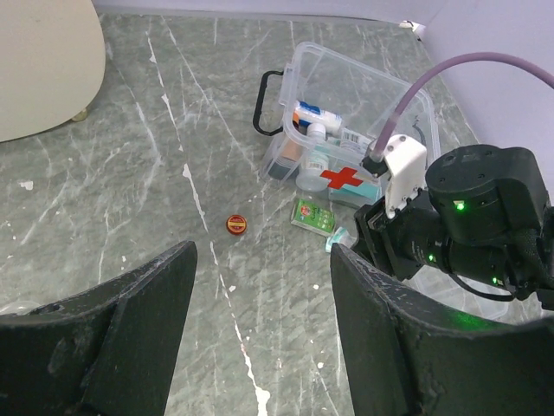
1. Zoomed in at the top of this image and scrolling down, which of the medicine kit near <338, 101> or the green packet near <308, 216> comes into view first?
the medicine kit
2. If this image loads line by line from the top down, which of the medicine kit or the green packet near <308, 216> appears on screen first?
the medicine kit
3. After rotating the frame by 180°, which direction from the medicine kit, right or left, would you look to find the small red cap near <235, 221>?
right
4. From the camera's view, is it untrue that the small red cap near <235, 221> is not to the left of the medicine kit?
yes
